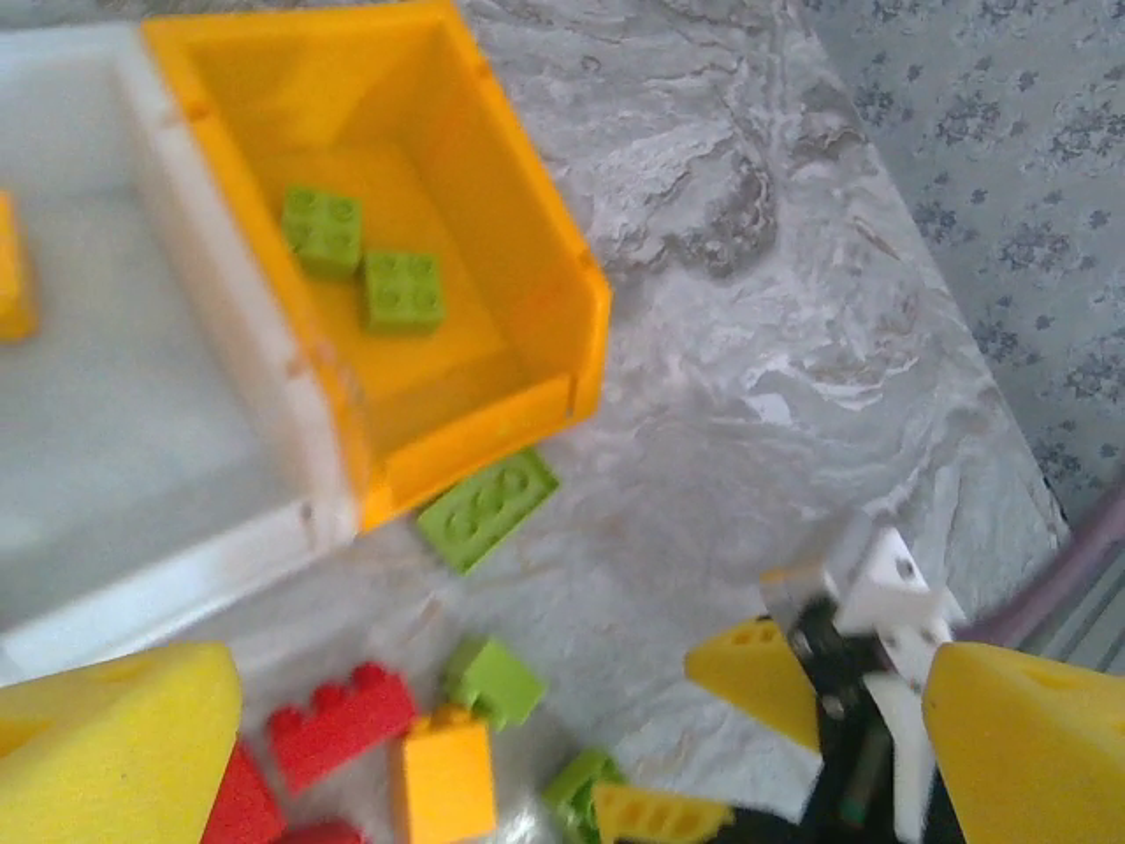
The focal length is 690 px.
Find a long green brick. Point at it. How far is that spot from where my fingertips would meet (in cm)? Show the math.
Where the fingertips would meet: pixel (580, 682), depth ≈ 9.3 cm
Long green brick: pixel (487, 510), depth ≈ 30.7 cm
Ahead = object depth − fingertip depth = 30.7 − 9.3 = 21.4 cm
Right of the fingertips ≈ -3.8 cm
Down from the fingertips ≈ 0.4 cm
Total distance = √(ahead² + right² + down²) = √(21.4² + (-3.8)² + 0.4²) = 21.7 cm
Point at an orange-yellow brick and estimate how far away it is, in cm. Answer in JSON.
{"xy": [9, 264], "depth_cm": 22.5}
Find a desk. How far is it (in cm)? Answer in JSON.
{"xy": [756, 299], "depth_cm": 43.0}
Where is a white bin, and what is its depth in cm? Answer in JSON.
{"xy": [176, 572], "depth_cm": 21.7}
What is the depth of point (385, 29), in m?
0.26
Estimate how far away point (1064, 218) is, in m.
0.51
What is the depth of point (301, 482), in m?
0.24
